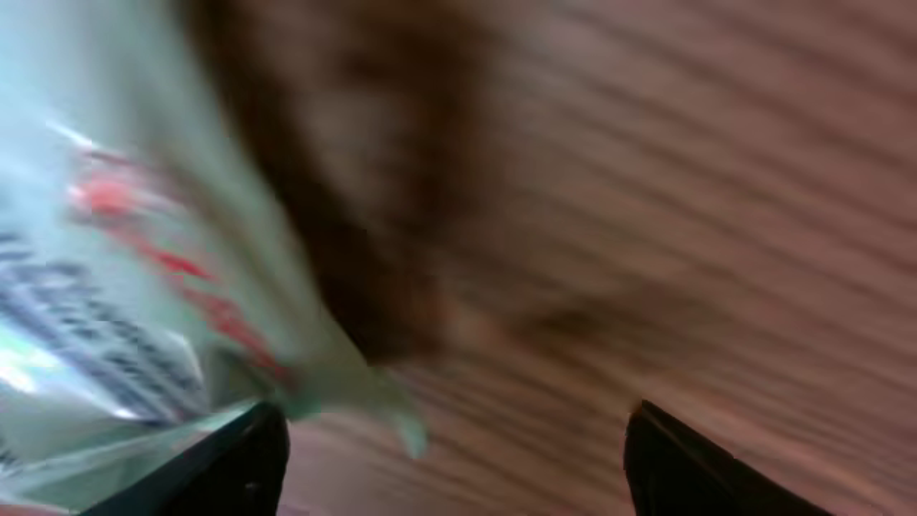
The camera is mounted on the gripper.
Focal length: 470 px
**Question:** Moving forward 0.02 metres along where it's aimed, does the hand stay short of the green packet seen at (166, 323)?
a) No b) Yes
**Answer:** a

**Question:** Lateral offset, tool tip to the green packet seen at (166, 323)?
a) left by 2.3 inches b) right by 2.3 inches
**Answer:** a

